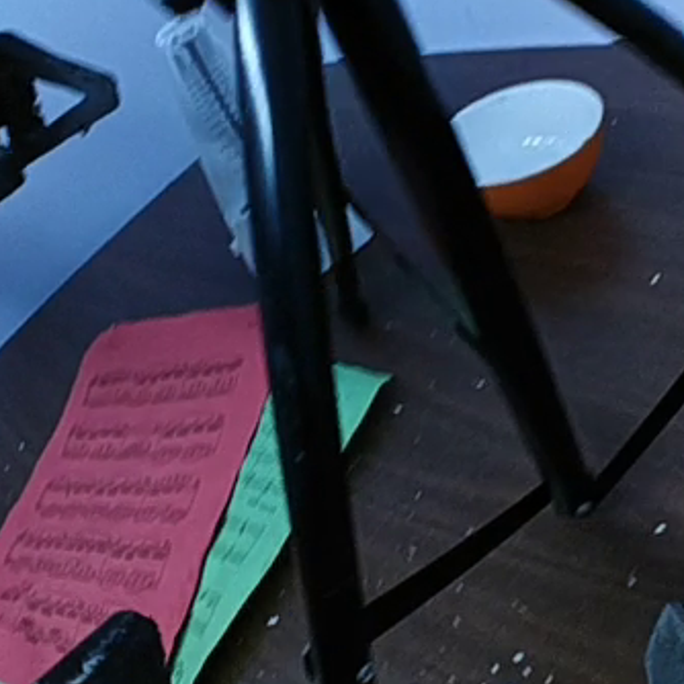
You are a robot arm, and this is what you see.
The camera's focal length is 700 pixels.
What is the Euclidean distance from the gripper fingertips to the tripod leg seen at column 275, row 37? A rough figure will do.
10 centimeters
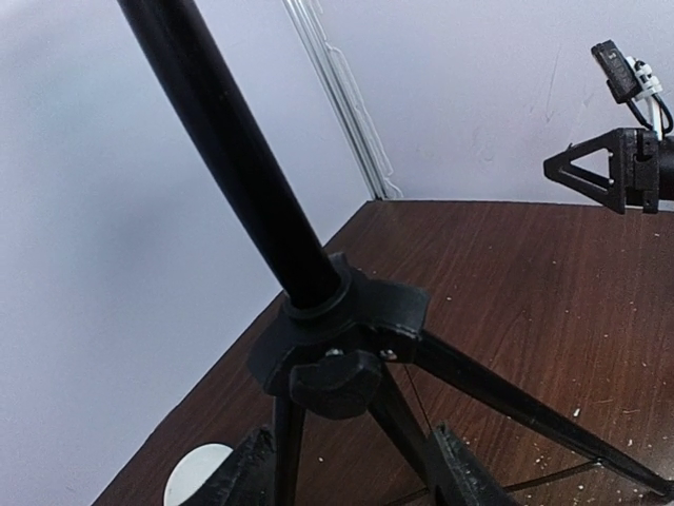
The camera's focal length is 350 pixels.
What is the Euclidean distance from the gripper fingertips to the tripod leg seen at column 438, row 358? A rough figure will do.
4 centimeters
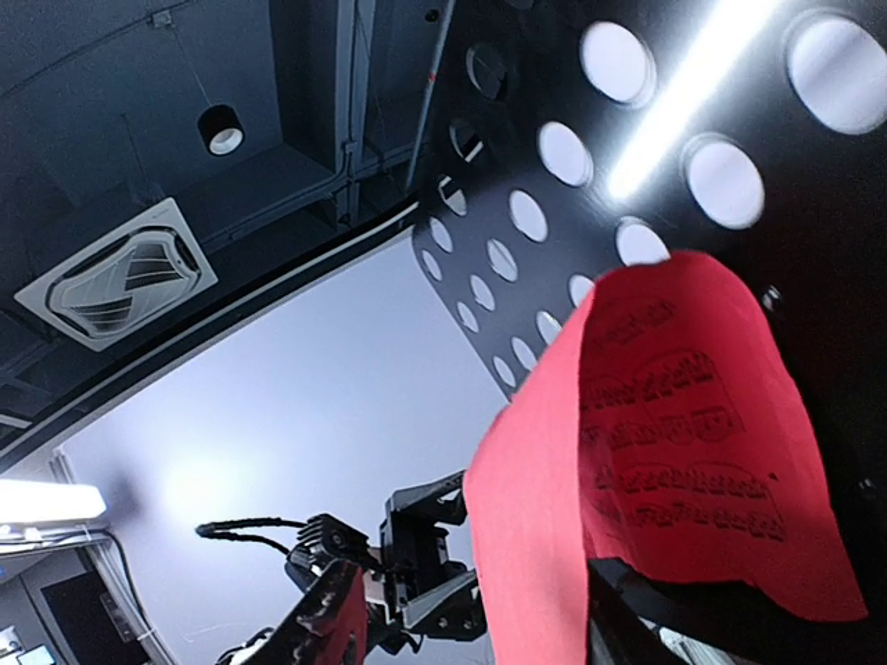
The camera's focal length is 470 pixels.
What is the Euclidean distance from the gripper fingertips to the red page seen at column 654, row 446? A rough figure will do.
13 centimeters
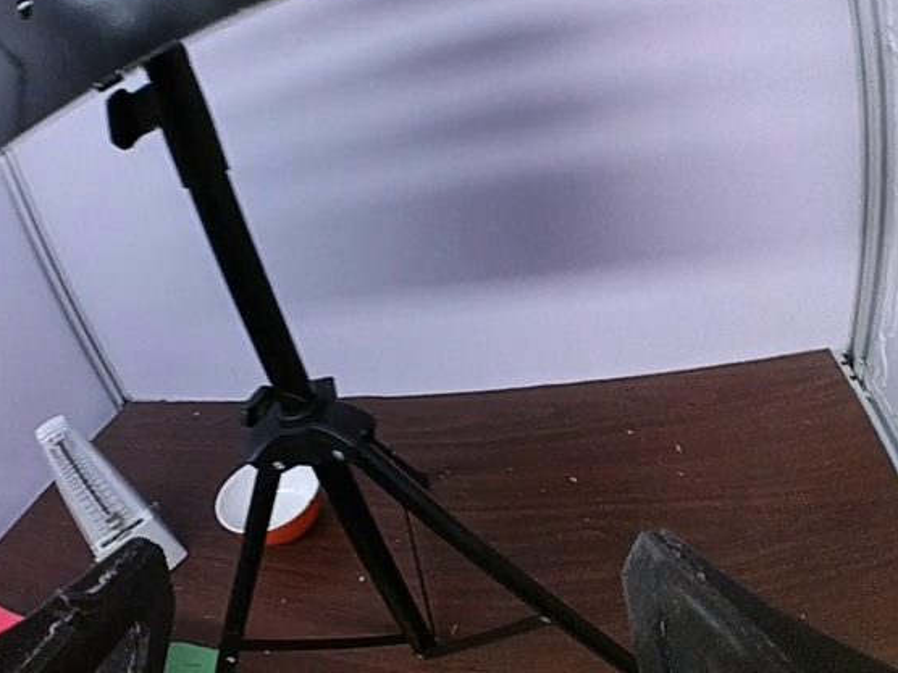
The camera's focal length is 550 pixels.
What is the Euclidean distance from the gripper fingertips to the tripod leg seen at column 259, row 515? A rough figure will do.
19 centimeters
